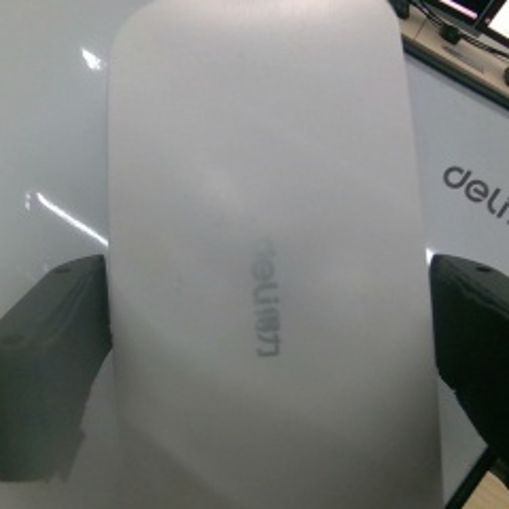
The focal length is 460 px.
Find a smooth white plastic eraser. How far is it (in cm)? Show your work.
Position in the image: (274, 372)
Edge pixels: (108, 263), (422, 248)
Size in the image = sqrt((422 - 108)^2 + (263 - 248)^2) = 314 px
True size: about 5.8 cm
Depth = focal length * true size / size in the image = 460 * 5.8 / 314 = 8.5 cm
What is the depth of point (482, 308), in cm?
7.7
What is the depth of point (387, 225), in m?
0.08
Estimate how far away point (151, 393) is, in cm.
8.4
